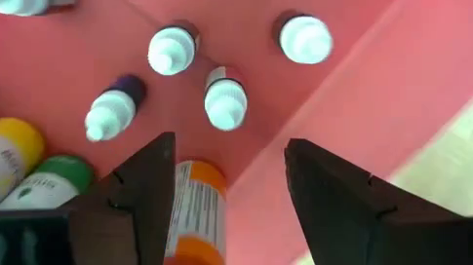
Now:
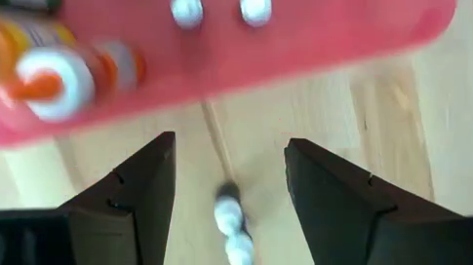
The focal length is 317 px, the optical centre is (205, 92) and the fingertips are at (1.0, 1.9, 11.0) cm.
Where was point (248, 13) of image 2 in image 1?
[300, 59]
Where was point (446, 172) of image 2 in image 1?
out of view
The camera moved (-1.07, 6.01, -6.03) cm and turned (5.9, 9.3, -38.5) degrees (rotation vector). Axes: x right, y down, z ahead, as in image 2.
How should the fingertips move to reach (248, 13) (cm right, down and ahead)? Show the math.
Same point in image 1: (300, 59)
Lens distortion: small
Corrected for the turn = (300, 59) rotated by (-5.9, -9.3, 38.5) degrees = (239, 138)
Disparity in y = 138 - 13 = 125 px
Pixels from centre = 138 - 92 = 46 px
Depth = (focal length * move down - pixels from centre * move ahead) / disparity = (317 * 6.01 - 46 * (-6.03)) / 125 = (1905.17 - (-277.38)) / 125 = 2182.55 / 125 = 17.5 cm
Right of the camera = (x - centre x) * depth / focal length = (248 - 205) * 17.5 / 317 = 2.4 cm
Down from the camera = (y - centre y) * depth / focal length = (13 - 92) * 17.5 / 317 = -4.4 cm
Offset = (right, down, depth) - fingertips = (2.4, -4.4, 17.5) - (1.0, 1.9, 11.0) = (1.4, -6.3, 6.5) cm
Between the fingers? no
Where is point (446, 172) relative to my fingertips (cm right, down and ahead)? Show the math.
Same point in image 1: out of view, so can't triangulate
Depth by eye ~ 22.4 cm
Right of the camera ~ 17.3 cm
Down from the camera ~ 5.8 cm
Offset = (right, down, depth) - fingertips = (17.3, 5.8, 22.4) - (1.0, 1.9, 11.0) = (16.3, 3.9, 11.4) cm
Between the fingers? no
